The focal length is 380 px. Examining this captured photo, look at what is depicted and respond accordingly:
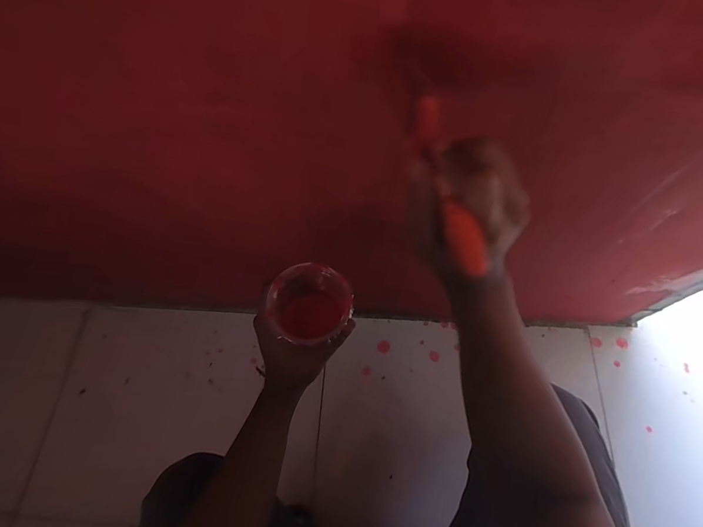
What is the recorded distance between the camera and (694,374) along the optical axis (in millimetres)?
828

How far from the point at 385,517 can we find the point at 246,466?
1.497 feet

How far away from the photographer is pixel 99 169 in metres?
0.49

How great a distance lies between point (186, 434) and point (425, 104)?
2.997 feet

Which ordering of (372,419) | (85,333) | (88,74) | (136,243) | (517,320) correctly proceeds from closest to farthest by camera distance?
(517,320)
(88,74)
(136,243)
(372,419)
(85,333)

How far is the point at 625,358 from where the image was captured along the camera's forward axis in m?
0.84

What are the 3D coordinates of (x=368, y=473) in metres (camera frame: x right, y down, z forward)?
(0.036, 0.436, 0.789)

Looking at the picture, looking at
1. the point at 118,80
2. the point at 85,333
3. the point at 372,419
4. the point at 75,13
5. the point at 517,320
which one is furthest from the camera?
the point at 85,333

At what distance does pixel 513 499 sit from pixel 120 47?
643mm

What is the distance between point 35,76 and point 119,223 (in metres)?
0.25

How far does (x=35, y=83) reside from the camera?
0.36 m

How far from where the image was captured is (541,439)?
33.1 cm

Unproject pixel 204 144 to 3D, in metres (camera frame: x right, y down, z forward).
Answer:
(-0.251, -0.203, 0.650)

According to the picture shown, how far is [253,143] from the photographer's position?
733mm

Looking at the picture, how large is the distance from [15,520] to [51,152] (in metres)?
0.93

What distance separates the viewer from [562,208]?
1.548 ft

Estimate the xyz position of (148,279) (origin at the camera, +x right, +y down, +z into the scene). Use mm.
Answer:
(-363, 28, 676)

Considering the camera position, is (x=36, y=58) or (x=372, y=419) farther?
(x=372, y=419)

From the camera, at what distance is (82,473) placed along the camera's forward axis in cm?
85.6

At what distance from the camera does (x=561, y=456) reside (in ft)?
1.05

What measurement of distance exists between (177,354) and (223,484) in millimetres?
586

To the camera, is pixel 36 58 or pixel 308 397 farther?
pixel 308 397
